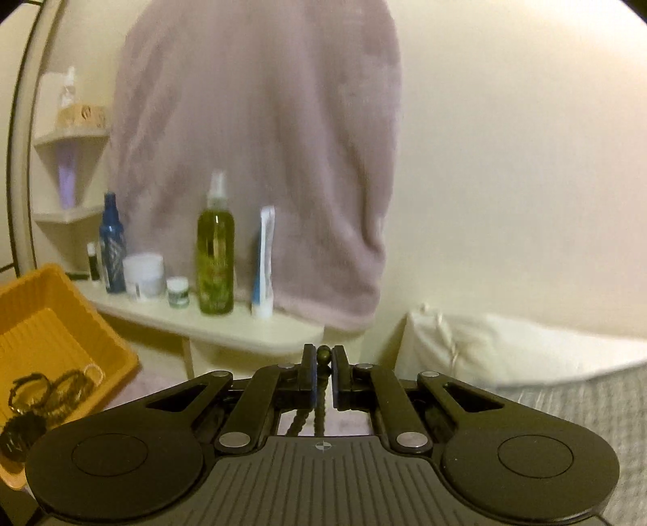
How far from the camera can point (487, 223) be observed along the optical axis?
1.251 ft

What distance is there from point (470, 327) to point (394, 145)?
231 mm

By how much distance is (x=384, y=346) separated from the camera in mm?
455

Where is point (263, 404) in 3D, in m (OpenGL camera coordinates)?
(-0.014, -0.031, -0.069)

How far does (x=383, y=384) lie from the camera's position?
0.081m

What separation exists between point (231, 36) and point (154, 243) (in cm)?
31.4

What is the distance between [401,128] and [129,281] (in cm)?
42.1

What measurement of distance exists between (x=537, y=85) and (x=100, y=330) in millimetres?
732

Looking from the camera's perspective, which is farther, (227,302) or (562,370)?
(227,302)

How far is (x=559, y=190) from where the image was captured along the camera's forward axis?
349 mm

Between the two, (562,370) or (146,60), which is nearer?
(562,370)

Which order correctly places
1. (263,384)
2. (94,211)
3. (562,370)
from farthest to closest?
1. (94,211)
2. (562,370)
3. (263,384)

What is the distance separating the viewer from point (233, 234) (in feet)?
1.180

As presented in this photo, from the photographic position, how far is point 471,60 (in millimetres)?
300

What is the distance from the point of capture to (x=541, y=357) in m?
0.270

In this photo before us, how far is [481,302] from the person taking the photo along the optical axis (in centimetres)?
41.8

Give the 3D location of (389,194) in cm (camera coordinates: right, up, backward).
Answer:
(7.9, 9.7, -33.8)

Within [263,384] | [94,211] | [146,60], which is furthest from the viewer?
[94,211]

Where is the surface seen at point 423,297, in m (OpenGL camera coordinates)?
(0.150, -0.030, -0.424)

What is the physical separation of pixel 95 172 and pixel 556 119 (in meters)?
0.754

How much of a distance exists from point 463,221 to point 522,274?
13.9 cm

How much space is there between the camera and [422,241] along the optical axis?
39.9 cm

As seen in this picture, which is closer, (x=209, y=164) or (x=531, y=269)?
(x=209, y=164)
